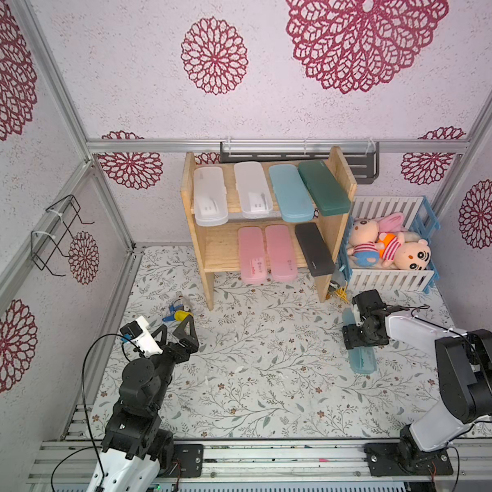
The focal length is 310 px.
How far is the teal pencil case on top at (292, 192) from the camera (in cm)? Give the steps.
Real size ≈ 8.0 cm
Edges: (276, 196), (307, 189)
Size in the image = √((307 − 276)² + (196 − 189)²) = 32 px
Depth = focal length × real size / size in the image = 310 × 8.0 / 32 = 77.5 cm
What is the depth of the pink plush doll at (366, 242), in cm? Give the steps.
Real size ≈ 16.9 cm
Edges: (366, 219), (366, 266)
Size in the image = 266 − 219 = 47 px
Depth = focal length × real size / size in the image = 310 × 16.9 / 47 = 111.5 cm
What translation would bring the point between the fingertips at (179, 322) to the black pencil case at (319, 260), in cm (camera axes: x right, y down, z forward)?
37.0, -15.8, 13.9
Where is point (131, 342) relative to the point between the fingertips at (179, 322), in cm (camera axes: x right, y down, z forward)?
-6.4, 2.2, -12.8
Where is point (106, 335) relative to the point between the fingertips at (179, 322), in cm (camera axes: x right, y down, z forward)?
-8.0, -0.8, -19.5
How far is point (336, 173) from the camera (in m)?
0.796
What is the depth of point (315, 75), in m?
0.819
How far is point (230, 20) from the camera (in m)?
0.728
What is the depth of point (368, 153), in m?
0.952
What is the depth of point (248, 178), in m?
0.775
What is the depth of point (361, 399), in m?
0.854
